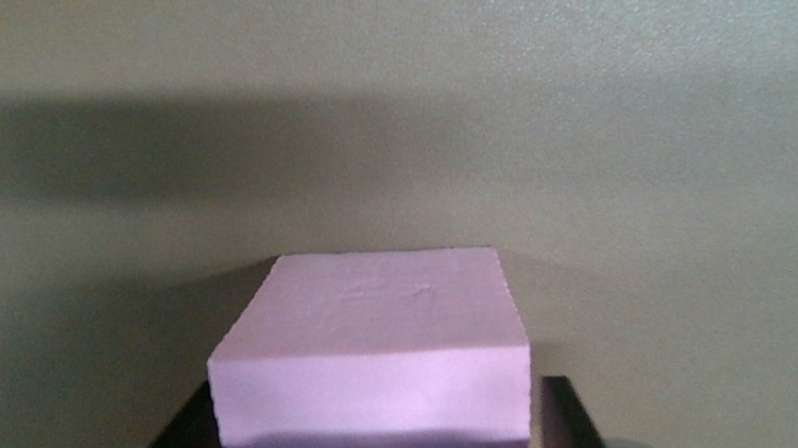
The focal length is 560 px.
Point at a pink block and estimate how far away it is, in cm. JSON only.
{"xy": [372, 377], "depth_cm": 11.1}
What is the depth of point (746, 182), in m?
0.16
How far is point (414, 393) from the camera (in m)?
0.11
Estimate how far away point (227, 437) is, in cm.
11.3
